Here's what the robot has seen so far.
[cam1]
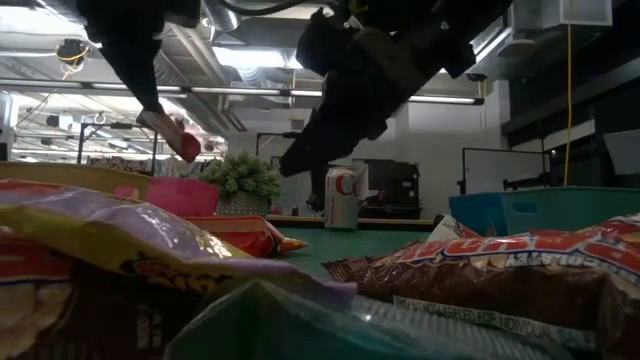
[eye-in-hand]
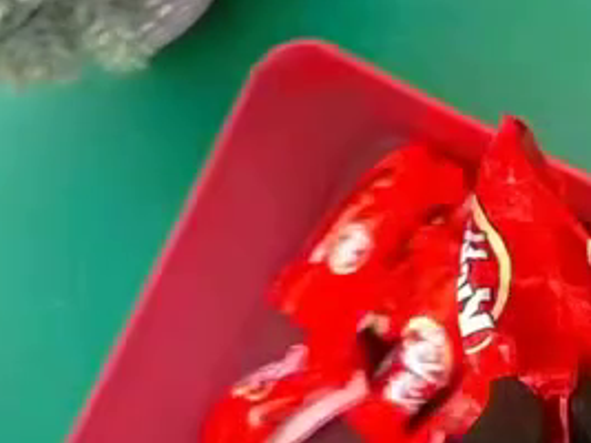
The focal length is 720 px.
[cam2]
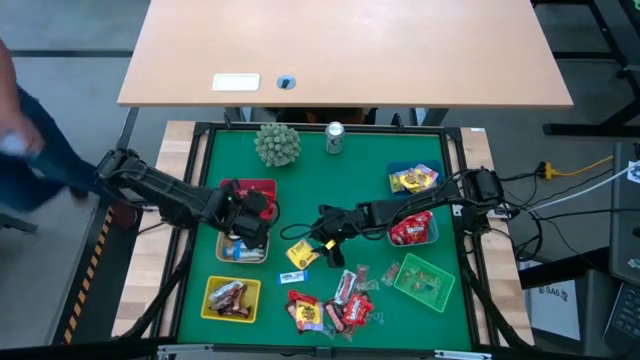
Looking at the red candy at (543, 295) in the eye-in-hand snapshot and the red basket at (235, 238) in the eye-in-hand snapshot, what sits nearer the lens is the red candy.
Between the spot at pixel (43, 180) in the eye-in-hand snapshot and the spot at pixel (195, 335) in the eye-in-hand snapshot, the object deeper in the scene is the spot at pixel (43, 180) in the eye-in-hand snapshot.
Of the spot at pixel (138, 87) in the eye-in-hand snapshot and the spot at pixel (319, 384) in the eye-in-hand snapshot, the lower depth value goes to the spot at pixel (319, 384) in the eye-in-hand snapshot.
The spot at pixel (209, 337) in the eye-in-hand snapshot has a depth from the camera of 10in.
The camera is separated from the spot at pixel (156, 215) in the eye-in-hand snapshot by 13in.
